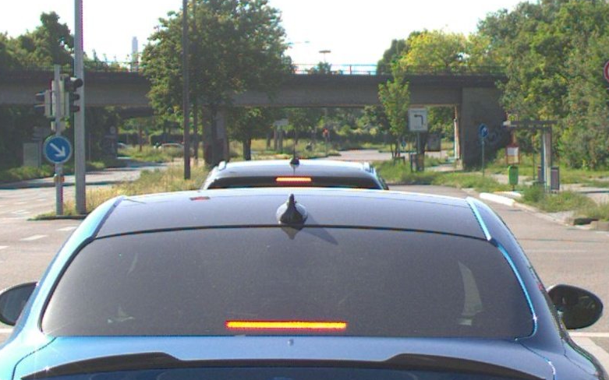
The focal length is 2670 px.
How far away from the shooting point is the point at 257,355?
6.41 m

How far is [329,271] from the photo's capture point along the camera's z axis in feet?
22.3

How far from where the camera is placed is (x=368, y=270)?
677 cm

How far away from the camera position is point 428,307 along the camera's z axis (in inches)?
258

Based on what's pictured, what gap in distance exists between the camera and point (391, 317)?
6570 mm

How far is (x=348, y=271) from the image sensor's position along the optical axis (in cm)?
679

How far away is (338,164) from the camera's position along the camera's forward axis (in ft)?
58.6
